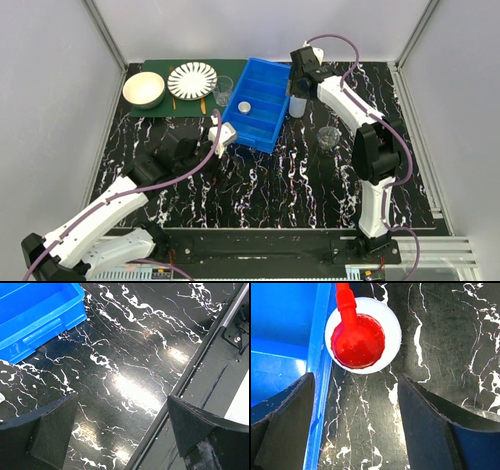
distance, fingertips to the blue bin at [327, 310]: 6.5cm
